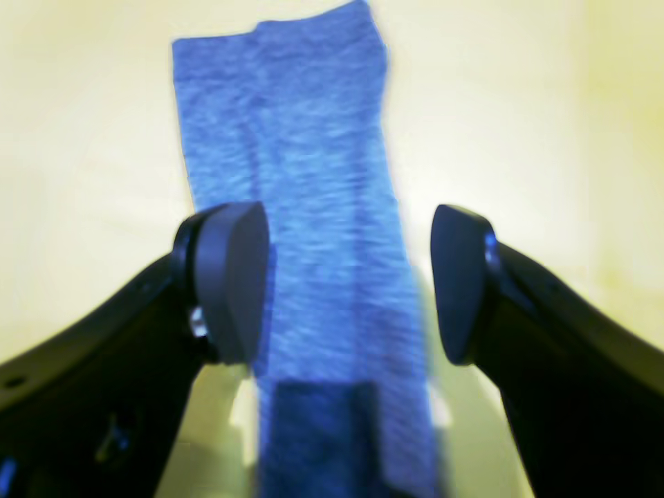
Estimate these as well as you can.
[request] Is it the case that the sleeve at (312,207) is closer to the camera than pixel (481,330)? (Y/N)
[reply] N.
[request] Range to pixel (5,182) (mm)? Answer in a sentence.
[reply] Looking through the camera, pixel (5,182) is about 185 millimetres away.
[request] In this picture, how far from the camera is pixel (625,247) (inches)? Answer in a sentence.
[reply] Relative to the camera, pixel (625,247) sits at a depth of 5.7 inches.
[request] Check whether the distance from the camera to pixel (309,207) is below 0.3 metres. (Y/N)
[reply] Y.
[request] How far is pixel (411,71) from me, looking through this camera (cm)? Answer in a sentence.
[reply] Seen from the camera, pixel (411,71) lies at a depth of 17.9 centimetres.
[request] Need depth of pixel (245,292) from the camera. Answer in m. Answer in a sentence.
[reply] The distance from the camera to pixel (245,292) is 0.096 metres.
